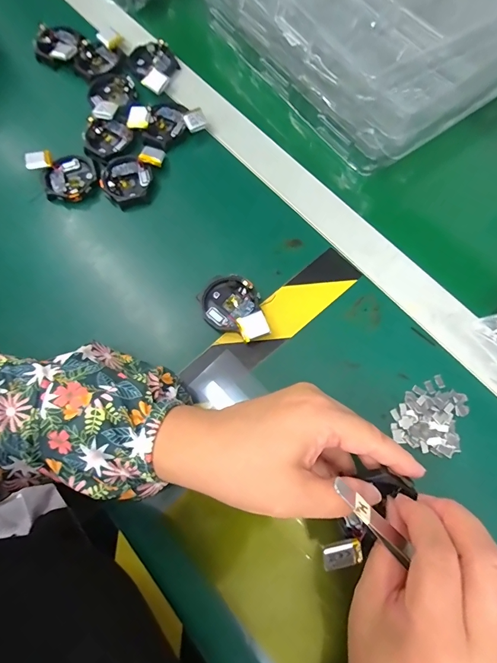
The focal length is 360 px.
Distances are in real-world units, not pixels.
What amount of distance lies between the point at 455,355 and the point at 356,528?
0.540 feet

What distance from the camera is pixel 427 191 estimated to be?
456mm

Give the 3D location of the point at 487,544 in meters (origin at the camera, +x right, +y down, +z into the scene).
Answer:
(0.109, 0.097, 0.163)

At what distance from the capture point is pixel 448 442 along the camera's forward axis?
0.27 meters

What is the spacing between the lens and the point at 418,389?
0.936ft

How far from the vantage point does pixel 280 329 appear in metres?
0.30

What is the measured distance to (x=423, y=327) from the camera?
0.30 metres

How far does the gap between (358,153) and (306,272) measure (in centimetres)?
14.0

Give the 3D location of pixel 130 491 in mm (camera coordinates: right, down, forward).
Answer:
(-73, 99, 222)

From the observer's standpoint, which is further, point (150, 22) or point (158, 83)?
point (150, 22)

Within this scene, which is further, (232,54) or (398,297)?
(232,54)

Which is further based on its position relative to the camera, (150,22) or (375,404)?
(150,22)

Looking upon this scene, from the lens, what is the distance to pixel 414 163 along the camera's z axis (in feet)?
1.47

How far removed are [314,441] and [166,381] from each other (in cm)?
11.4

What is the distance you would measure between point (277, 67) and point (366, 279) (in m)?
0.25

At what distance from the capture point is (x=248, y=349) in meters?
0.30

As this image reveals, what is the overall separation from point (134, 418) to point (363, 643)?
0.531 feet

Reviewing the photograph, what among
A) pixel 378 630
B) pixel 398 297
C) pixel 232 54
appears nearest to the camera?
pixel 378 630

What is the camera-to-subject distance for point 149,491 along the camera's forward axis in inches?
9.16

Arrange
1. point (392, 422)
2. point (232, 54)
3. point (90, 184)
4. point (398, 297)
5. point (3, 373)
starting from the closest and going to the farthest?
point (3, 373)
point (392, 422)
point (398, 297)
point (90, 184)
point (232, 54)

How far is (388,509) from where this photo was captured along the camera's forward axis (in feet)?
0.67

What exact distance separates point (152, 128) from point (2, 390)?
0.30 metres

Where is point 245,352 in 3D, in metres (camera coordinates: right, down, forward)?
(-0.002, 0.018, 0.300)
